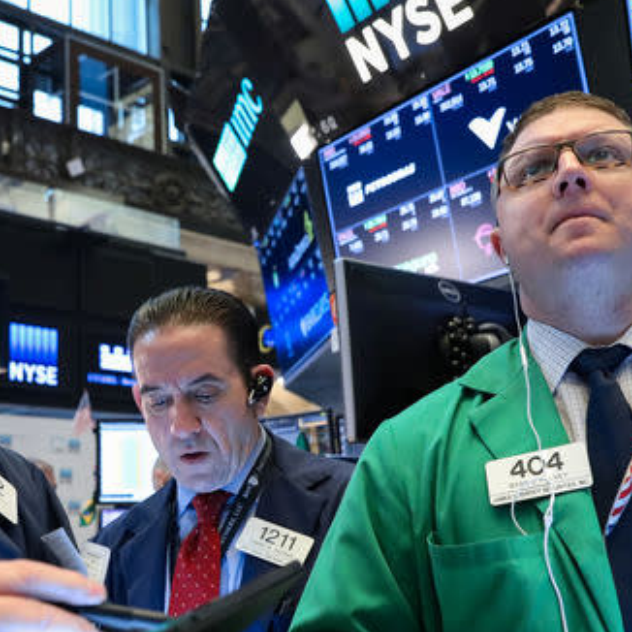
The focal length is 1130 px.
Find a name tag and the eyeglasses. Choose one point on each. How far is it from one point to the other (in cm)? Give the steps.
Name tag: at (537, 474), depth ≈ 95.7 cm
Eyeglasses: at (584, 152), depth ≈ 109.8 cm
Offset in the image plane ≈ 31.7 cm
Depth offset = 109.8 - 95.7 = 14.1 cm
Straight-line distance = √(offset in the image plane² + depth offset²) = √(31.7² + 14.1²) = 34.7 cm
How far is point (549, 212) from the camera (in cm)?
107.8
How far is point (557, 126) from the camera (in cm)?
112.1
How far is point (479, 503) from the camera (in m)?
0.981
